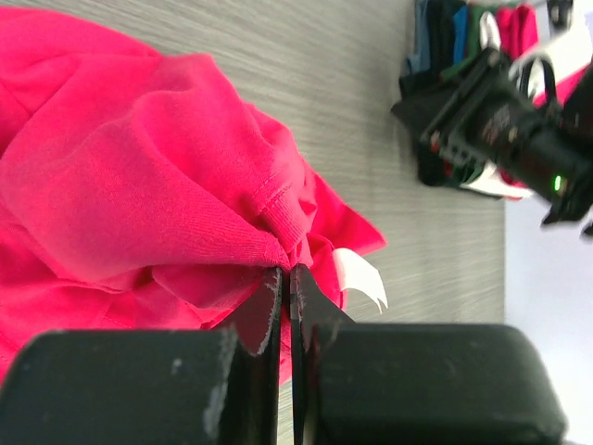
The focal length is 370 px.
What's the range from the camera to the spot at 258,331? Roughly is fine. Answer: 8 cm.
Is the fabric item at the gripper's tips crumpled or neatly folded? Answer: Crumpled
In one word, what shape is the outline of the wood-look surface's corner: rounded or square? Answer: Square
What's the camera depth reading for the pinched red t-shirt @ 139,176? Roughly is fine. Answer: 15 cm.
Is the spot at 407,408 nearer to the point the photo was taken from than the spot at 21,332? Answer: Yes.
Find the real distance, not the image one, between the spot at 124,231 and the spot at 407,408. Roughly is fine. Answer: 15 cm.
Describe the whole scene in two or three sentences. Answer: A black gripper is pinching a crumpled pinkish-red piece of clothing with a small white tag over a grey wood-look surface. At the upper right, another black robotic gripper is near a pile of folded fabric in several colours, including black, green, blue, white and red. A pale, plain area lies beyond the surface's edge on the right.
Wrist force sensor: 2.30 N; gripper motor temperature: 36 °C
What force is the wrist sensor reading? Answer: 2.30 N
